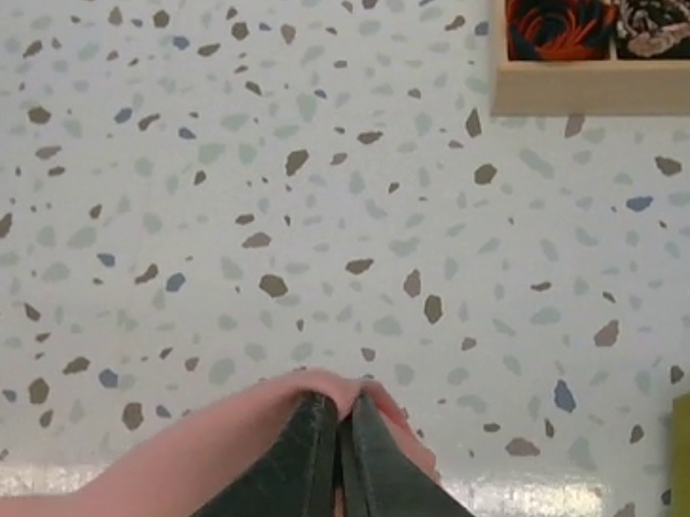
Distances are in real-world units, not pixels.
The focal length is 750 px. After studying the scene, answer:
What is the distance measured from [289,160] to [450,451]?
24.7cm

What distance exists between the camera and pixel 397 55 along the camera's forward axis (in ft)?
1.981

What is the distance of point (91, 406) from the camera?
496 mm

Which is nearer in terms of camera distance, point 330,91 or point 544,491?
point 544,491

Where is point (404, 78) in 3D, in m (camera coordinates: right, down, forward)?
(0.047, -0.140, 0.594)

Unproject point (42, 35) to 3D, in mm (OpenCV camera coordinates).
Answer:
(-257, -189, 645)

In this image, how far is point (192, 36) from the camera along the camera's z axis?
2.067 feet

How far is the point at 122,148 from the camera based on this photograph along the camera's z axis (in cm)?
58.7

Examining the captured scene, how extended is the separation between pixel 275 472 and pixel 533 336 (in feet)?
1.381

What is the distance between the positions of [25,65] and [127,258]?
214 millimetres

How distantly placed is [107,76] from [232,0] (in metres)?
0.123

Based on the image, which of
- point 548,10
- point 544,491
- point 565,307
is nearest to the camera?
point 544,491

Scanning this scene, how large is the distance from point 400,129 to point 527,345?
19.2 cm

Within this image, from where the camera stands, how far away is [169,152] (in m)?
0.581

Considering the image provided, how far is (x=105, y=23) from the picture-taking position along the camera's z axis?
0.644m

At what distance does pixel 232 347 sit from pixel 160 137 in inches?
7.38

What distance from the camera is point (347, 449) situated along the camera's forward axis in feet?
0.352

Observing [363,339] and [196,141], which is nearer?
[363,339]

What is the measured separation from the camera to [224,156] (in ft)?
1.888

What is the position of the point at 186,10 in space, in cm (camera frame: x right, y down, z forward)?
(-13.3, -20.8, 64.3)

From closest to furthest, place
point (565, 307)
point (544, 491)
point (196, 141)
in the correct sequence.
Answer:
point (544, 491) → point (565, 307) → point (196, 141)

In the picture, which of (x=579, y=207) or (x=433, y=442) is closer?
(x=433, y=442)

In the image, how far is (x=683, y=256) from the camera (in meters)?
0.509
